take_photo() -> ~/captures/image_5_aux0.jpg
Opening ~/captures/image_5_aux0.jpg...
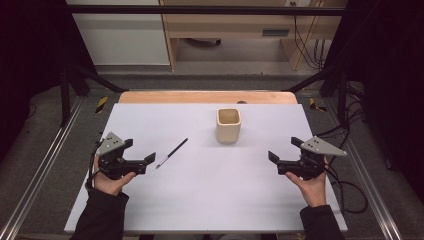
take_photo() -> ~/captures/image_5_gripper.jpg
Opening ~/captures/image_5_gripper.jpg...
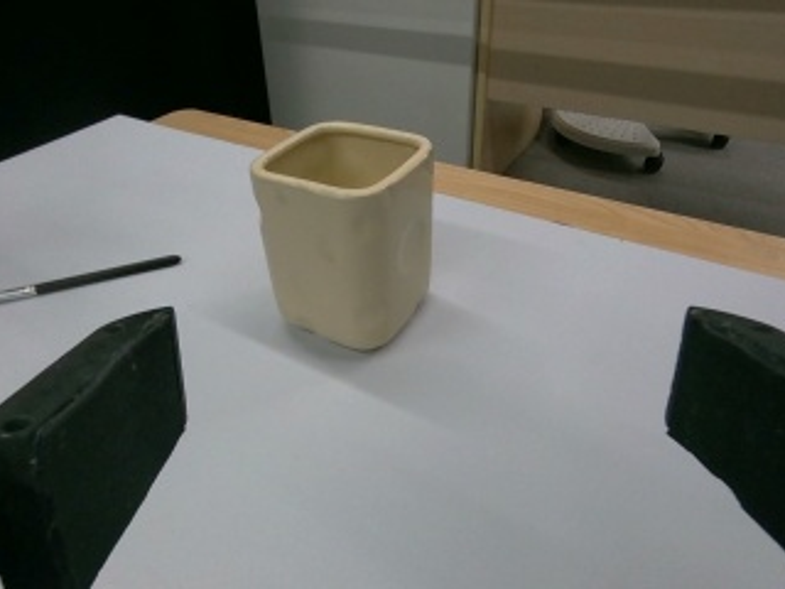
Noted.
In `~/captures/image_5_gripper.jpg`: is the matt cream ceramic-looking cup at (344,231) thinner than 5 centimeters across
No
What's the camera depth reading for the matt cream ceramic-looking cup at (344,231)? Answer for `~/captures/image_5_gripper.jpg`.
Approx. 25.7 centimeters
